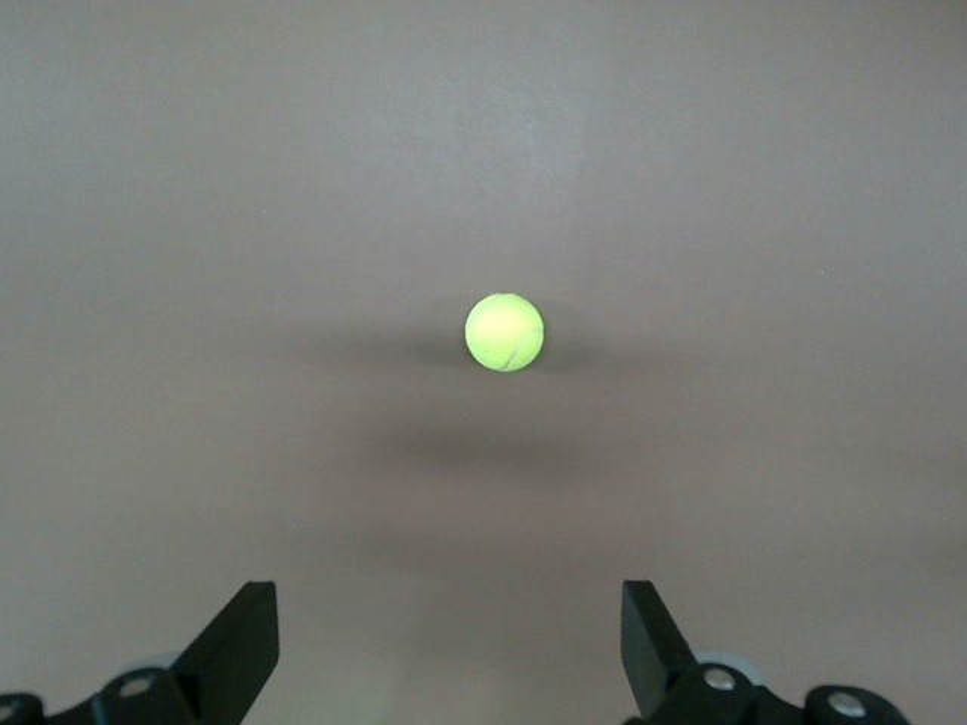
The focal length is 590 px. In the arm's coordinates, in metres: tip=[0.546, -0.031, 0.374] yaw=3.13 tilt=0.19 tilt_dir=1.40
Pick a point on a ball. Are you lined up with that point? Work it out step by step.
Ball: at (502, 331)
Spot straight below the gripper: (486, 337)
Error right in the image ≈ 0.013 m
Error up in the image ≈ 0.005 m
Image right, in the arm's axes = (cos(yaw), sin(yaw)) = (cos(3.13), sin(3.13)) = (-1.000, 0.012)
Image up, in the arm's axes = (-sin(yaw), cos(yaw)) = (-0.012, -1.000)
Move = error right * image right + error up * image up = 0.013 * (-1.000, 0.012) + 0.005 * (-0.012, -1.000) = (-0.013, -0.005) m
Goal = tip + move = (0.546, -0.031) + (-0.013, -0.005) = (0.533, -0.036) m
Length of the move = sqrt((-0.013)^2 + (-0.005)^2) = 0.014 m
Lined up (within 0.02 m)? 0.014 < 0.02, so yes
